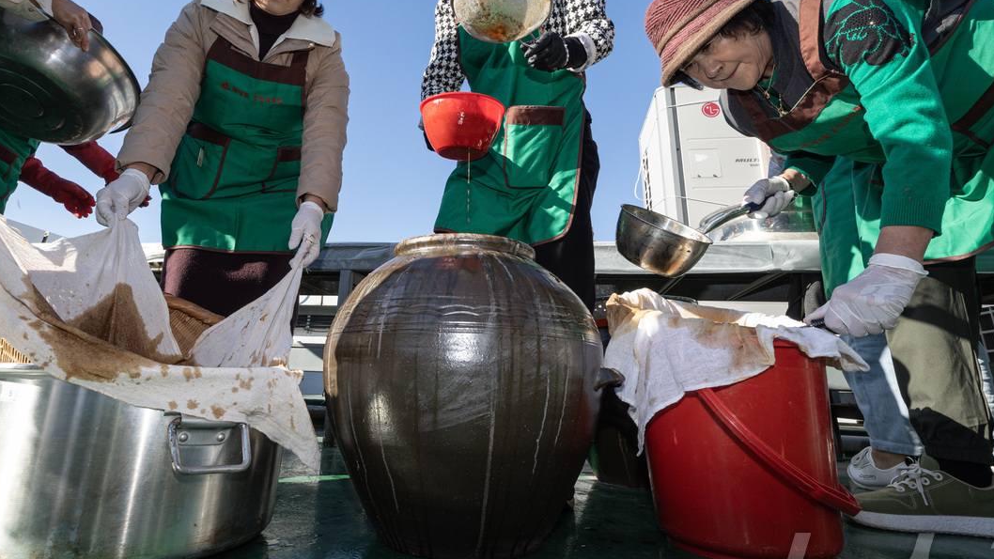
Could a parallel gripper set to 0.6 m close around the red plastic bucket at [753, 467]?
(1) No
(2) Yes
(2) Yes

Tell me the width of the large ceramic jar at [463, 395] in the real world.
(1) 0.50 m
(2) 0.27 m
(1) 0.50 m

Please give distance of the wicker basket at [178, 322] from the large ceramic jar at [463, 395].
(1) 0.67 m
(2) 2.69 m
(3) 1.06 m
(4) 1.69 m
(1) 0.67 m

